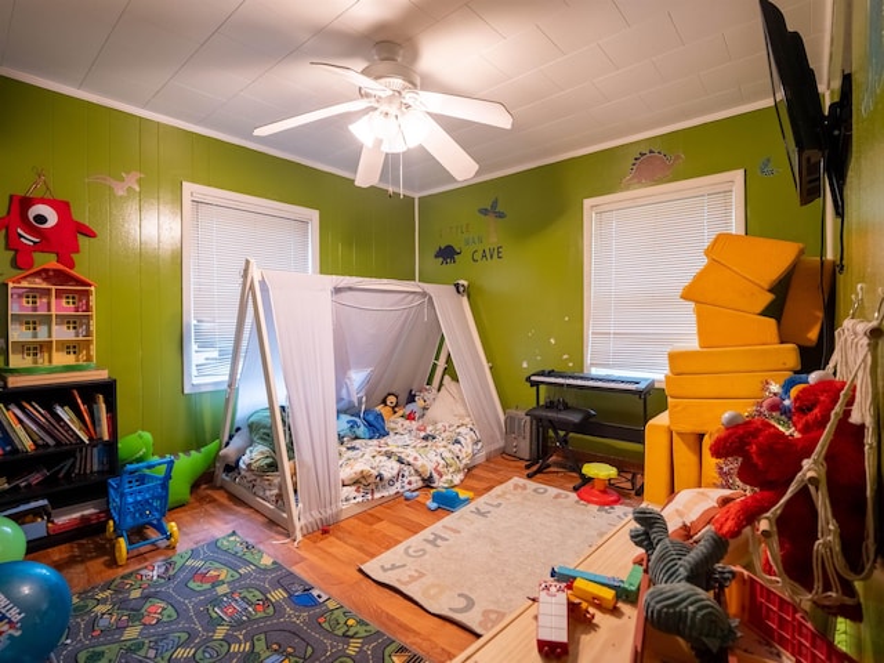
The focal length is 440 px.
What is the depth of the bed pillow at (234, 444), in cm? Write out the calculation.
Edges: (249, 431), (221, 464)
Real span ~ 31.0 cm
Span in pixels = sqrt((249 - 221)**2 + (464 - 431)**2) = 43 px
Depth = focal length * real span / span in pixels = 440 * 31.0 / 43 = 317.2 cm
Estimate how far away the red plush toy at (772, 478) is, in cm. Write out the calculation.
Edges: (834, 379), (844, 618)
Real span ~ 30.3 cm
Span in pixels = sqrt((844 - 834)**2 + (618 - 379)**2) = 239 px
Depth = focal length * real span / span in pixels = 440 * 30.3 / 239 = 55.8 cm
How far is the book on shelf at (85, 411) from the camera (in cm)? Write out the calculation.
Edges: (74, 389), (96, 438)
Real span ~ 30.7 cm
Span in pixels = sqrt((96 - 74)**2 + (438 - 389)**2) = 54 px
Depth = focal length * real span / span in pixels = 440 * 30.7 / 54 = 250.1 cm
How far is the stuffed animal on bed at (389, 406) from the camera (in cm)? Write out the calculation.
Edges: (388, 392), (400, 417)
Real span ~ 25.8 cm
Span in pixels = sqrt((400 - 388)**2 + (417 - 392)**2) = 28 px
Depth = focal length * real span / span in pixels = 440 * 25.8 / 28 = 405.4 cm
